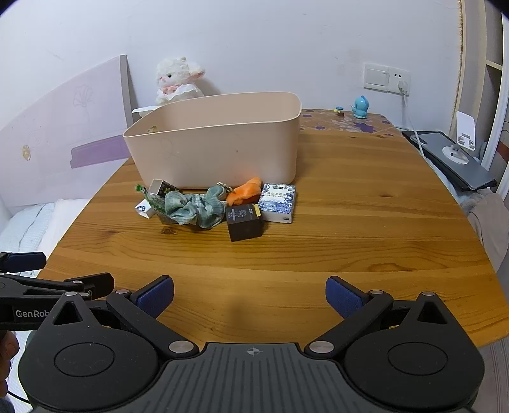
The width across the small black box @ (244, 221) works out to 4.0 cm.
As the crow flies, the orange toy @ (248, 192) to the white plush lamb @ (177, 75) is 48.7 cm.
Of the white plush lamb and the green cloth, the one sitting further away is the white plush lamb.
